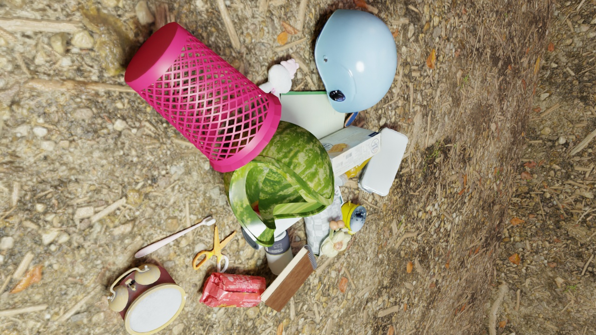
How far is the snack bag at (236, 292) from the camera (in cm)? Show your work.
Edges: (203, 285), (264, 291)
True size across the line of sight ≈ 14.0 cm
Size in pixels = √((264 - 203)² + (291 - 285)²) = 61 px
Focal length ≈ 430 px
Depth = focal length · true size / size in pixels = 430 · 14.0 / 61 = 98.7 cm
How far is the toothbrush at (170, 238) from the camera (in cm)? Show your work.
Edges: (134, 255), (213, 218)
True size across the line of sight ≈ 17.8 cm
Size in pixels = √((213 - 134)² + (255 - 218)²) = 87 px
Depth = focal length · true size / size in pixels = 430 · 17.8 / 87 = 88.0 cm
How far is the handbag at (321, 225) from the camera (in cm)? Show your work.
Edges: (340, 191), (307, 244)
True size across the line of sight ≈ 16.7 cm
Size in pixels = √((340 - 307)² + (244 - 191)²) = 62 px
Depth = focal length · true size / size in pixels = 430 · 16.7 / 62 = 115.8 cm
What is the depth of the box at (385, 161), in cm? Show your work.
Edges: (396, 131), (370, 192)
True size across the line of sight ≈ 21.2 cm
Size in pixels = √((396 - 370)² + (192 - 131)²) = 66 px
Depth = focal length · true size / size in pixels = 430 · 21.2 / 66 = 138.1 cm
